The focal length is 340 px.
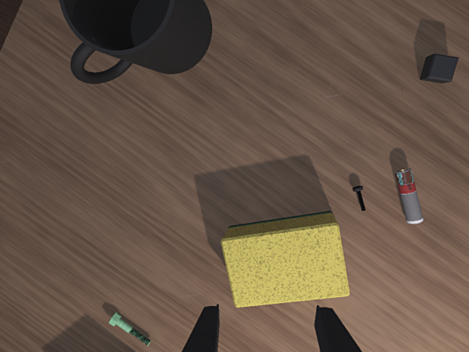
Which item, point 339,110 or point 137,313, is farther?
point 137,313

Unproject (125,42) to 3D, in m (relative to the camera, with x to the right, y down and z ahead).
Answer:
(-0.101, -0.125, 0.313)

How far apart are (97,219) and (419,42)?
36.6 cm

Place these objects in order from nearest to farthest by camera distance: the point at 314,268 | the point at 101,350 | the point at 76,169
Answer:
the point at 314,268 → the point at 76,169 → the point at 101,350

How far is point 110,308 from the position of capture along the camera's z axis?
393 millimetres

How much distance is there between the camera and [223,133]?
0.336 metres

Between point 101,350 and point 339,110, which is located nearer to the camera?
point 339,110

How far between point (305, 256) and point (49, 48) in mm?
331

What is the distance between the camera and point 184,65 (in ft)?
1.020

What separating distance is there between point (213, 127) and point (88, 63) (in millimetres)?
146

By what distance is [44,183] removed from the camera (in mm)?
378

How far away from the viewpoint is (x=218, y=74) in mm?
327

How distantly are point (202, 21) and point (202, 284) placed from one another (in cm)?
26.4

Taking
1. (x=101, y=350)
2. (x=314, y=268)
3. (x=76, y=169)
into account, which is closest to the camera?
(x=314, y=268)

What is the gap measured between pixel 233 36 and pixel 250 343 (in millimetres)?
323

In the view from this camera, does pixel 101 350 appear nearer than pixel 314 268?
No

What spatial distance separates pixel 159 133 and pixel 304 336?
26.4 centimetres

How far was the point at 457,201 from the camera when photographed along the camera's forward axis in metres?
0.312

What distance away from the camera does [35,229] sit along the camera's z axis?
0.390 metres

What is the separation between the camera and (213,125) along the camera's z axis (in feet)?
1.104

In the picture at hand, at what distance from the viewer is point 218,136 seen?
1.108 ft

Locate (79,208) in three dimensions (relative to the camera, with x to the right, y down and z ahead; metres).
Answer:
(-0.173, 0.036, 0.376)

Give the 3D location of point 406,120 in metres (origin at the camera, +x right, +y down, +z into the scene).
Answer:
(0.158, -0.051, 0.307)
